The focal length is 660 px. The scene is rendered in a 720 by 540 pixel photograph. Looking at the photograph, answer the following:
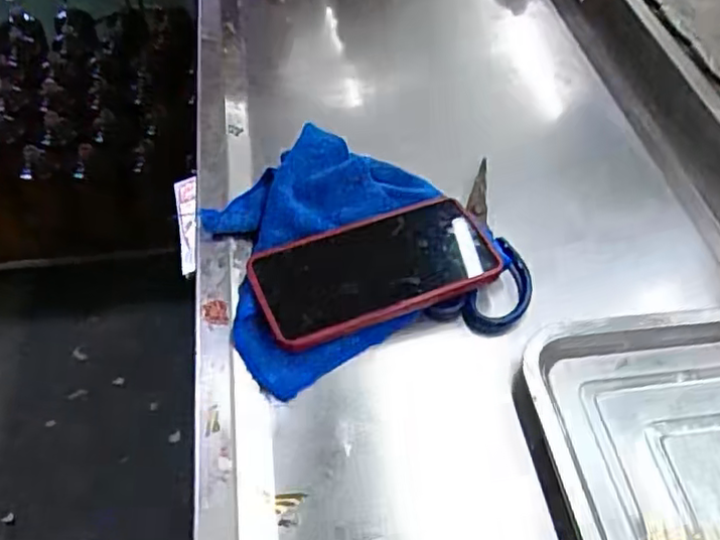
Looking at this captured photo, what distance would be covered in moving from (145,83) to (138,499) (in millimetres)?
765

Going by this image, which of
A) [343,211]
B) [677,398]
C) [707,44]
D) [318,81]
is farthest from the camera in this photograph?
[318,81]

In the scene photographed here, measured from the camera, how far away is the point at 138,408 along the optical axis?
115.9cm

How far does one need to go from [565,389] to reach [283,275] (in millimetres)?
202

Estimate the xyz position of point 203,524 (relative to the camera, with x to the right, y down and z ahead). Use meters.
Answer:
(-0.083, 0.136, 0.352)

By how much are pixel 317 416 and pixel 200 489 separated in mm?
79

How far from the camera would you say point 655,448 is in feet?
1.349

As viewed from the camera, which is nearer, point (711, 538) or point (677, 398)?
point (711, 538)

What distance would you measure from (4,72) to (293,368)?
3.501 ft

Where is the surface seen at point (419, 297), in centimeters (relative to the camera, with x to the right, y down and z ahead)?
(4.0, 1.9, 43.8)

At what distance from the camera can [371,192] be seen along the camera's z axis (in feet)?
1.667

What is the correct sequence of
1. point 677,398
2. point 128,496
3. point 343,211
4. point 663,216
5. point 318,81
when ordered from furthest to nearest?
point 318,81 > point 128,496 > point 663,216 > point 343,211 > point 677,398

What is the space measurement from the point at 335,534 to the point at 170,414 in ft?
2.824

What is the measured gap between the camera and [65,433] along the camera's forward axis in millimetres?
1133

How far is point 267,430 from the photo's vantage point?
0.393 m

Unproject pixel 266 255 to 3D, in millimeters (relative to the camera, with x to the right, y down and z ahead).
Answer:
(-65, -10, 460)

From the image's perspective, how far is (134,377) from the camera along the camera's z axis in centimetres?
117.4

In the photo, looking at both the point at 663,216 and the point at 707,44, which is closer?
the point at 663,216

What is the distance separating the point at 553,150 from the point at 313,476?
0.786 metres

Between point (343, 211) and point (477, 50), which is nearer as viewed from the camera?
point (343, 211)

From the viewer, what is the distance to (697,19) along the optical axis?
0.762 metres

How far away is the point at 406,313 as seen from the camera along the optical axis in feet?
1.448

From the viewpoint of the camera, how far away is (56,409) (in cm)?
115.2
